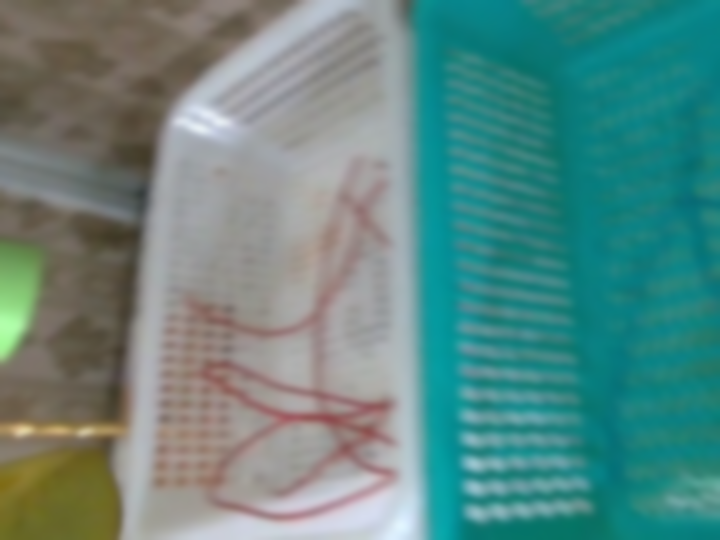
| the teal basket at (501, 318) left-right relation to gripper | right |
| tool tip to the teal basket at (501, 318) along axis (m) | 0.242 |
